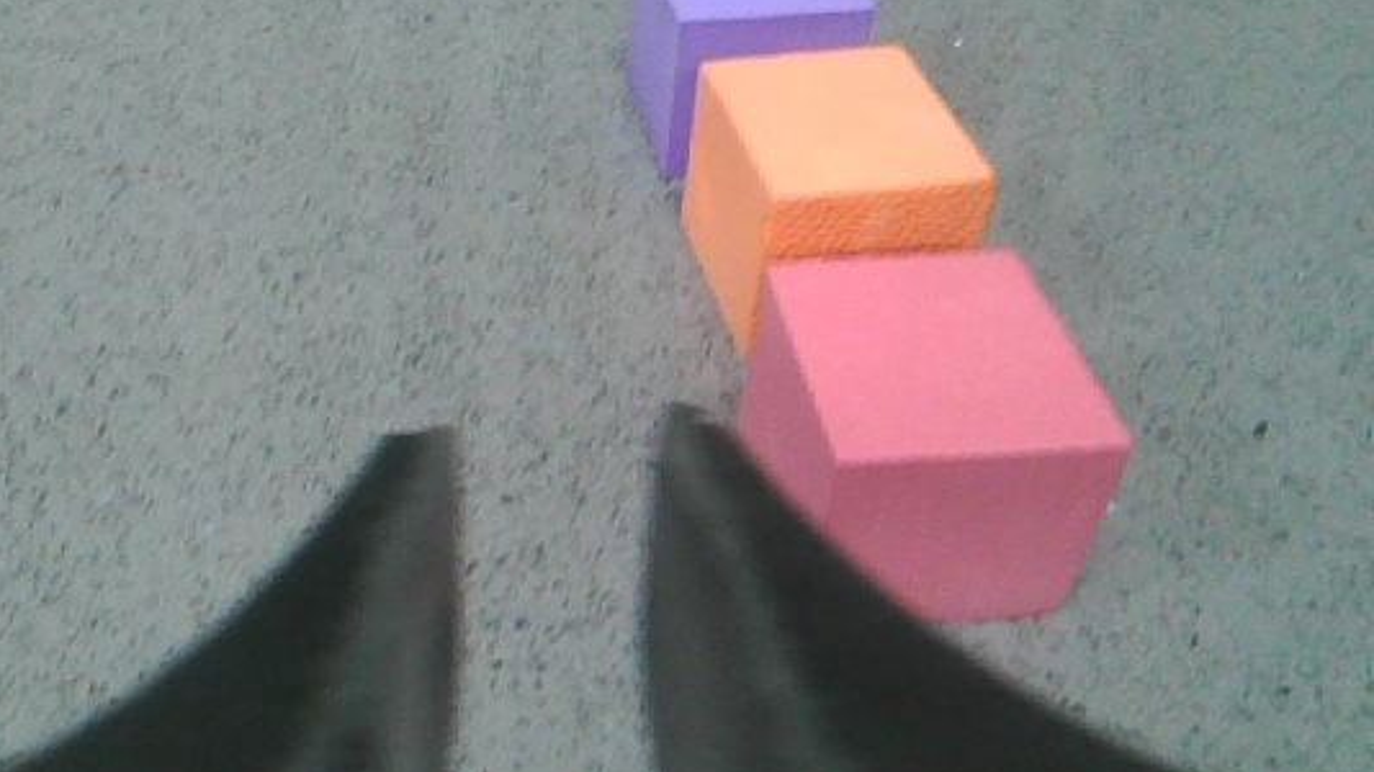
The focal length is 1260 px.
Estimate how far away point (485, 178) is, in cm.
40.6
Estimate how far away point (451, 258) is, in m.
0.376
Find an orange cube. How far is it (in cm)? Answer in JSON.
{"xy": [827, 150], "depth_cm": 32.0}
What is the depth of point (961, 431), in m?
0.248
